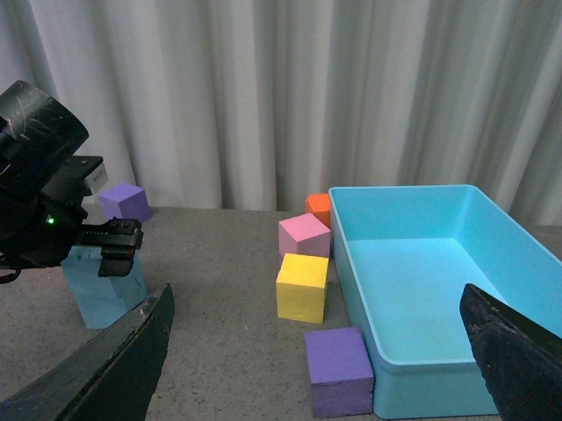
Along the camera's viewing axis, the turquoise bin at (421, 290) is 49.5 cm out.
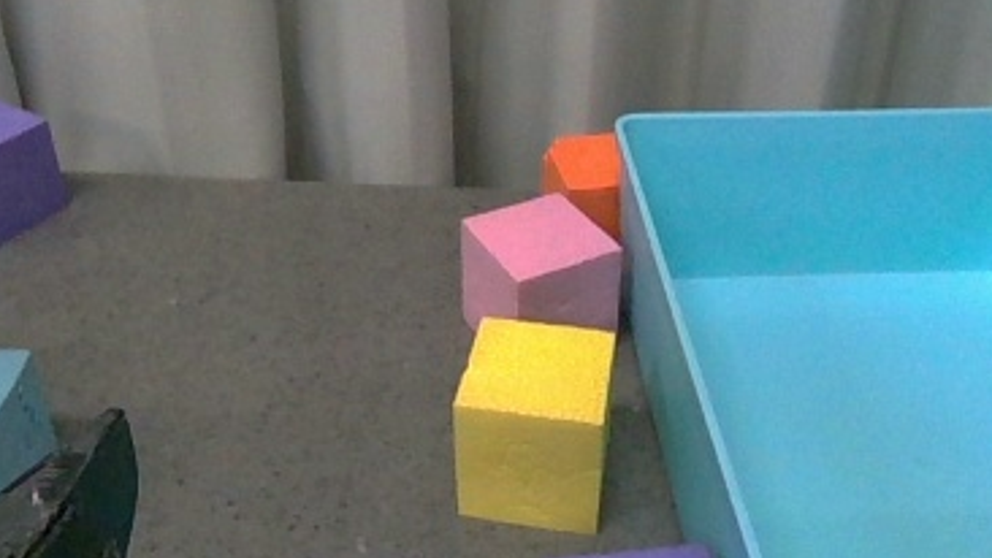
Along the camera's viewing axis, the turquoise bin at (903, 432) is 49.6 cm out.
